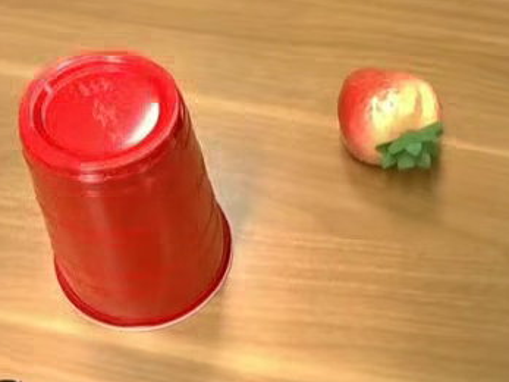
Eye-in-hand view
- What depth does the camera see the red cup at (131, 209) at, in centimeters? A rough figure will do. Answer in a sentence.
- Seen from the camera, the red cup at (131, 209) lies at a depth of 23 centimeters.
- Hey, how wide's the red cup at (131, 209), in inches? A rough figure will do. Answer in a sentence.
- Edge to edge, the red cup at (131, 209) spans 3 inches.
